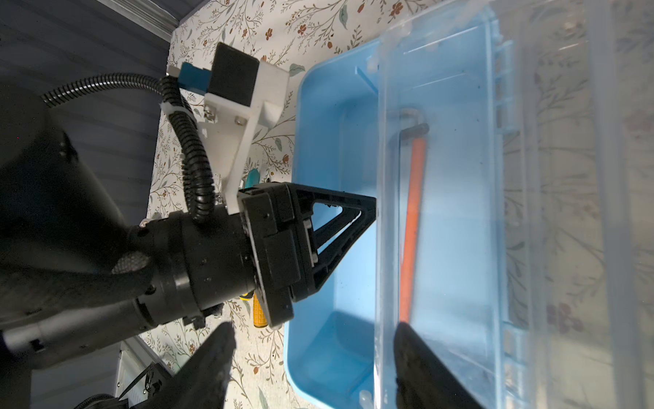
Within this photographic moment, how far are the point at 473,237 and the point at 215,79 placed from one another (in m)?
0.214

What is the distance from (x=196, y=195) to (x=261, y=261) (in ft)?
0.161

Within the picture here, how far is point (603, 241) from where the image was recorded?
0.168 metres

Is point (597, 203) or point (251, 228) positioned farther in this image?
point (597, 203)

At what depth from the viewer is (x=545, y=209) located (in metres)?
0.184

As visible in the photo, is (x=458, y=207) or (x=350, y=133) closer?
(x=458, y=207)

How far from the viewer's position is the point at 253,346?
0.340 meters

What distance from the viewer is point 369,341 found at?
0.804ft

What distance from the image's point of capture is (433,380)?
0.225 feet

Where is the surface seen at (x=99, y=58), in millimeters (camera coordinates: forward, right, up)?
(535, -531, 320)

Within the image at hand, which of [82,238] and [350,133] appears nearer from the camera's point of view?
[82,238]

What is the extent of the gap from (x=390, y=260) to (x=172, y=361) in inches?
19.98

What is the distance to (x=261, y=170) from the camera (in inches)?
14.29

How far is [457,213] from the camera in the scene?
0.696 ft

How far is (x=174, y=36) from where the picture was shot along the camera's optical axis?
0.597 meters

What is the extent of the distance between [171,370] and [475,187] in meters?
0.571

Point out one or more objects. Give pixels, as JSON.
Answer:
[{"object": "clear lid", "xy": [564, 210]}]

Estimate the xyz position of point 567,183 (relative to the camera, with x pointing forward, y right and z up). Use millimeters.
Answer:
(179, 165, 14)
